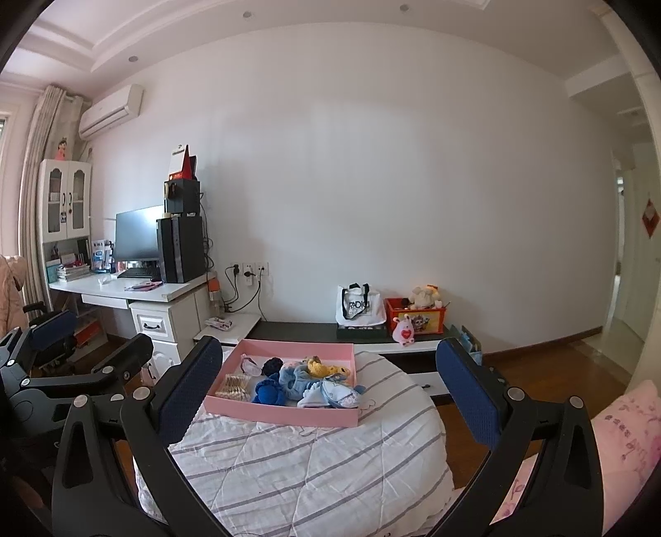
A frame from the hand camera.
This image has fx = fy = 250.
Query: Order the spot at (331, 469) and the spot at (150, 205) by distance to the camera: which is closest?
Result: The spot at (331, 469).
Query: Find the distance between the spot at (399, 323) and the camera. In cm, please. A rough figure will do.
Result: 116 cm.
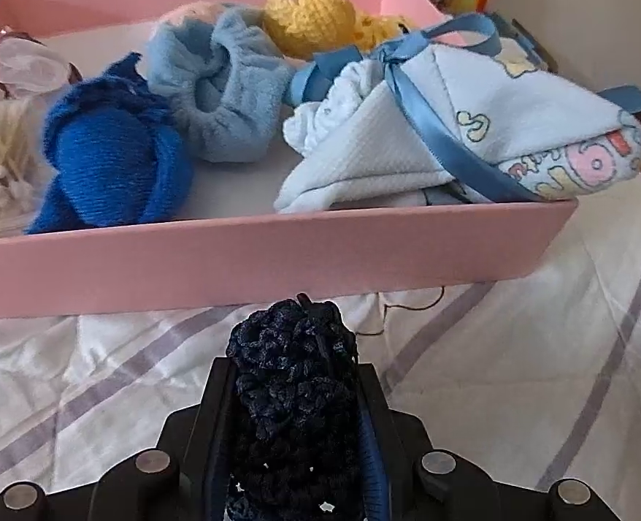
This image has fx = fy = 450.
Query: Order the spot at (638, 69) and the spot at (103, 218) by distance to the camera: which is closest?
Result: The spot at (103, 218).
Query: Find the distance between the spot at (168, 443) and the camera. In cm, please. A rough figure will do.
Result: 8 cm.
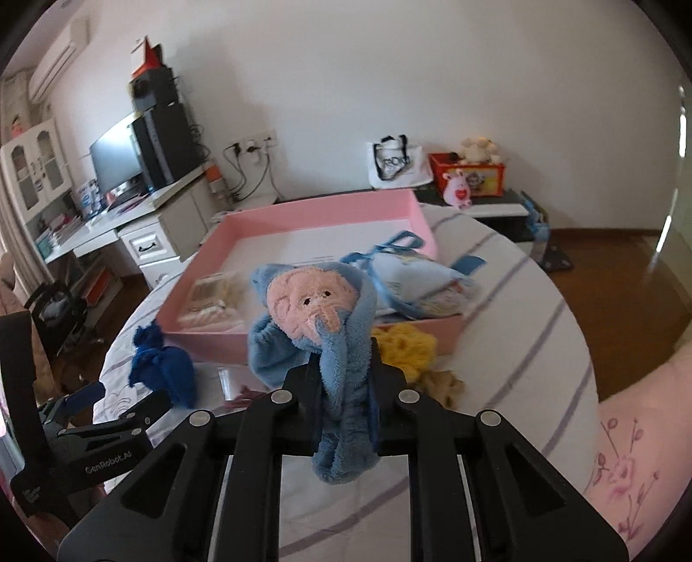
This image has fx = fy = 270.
Query: Order the spot at (321, 389) and the spot at (474, 104) by distance to the camera: which is closest?
Result: The spot at (321, 389).
Query: Find the distance between the spot at (509, 294) and the camera. In cm, please. A rough figure will do.
Result: 20 cm.
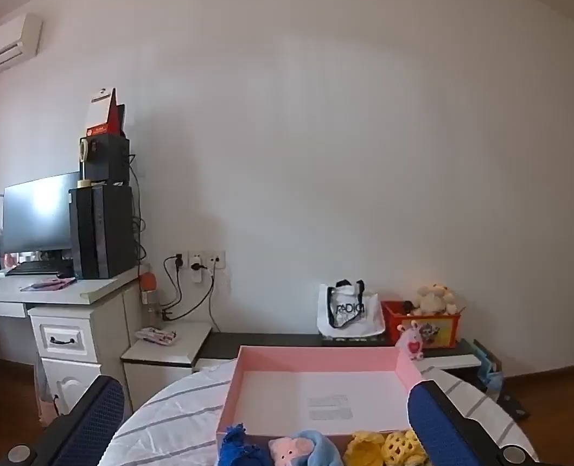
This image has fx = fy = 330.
Query: Find the distance between the spot at (172, 198) and the camera. In cm, please. A rough figure will do.
Result: 145 cm.
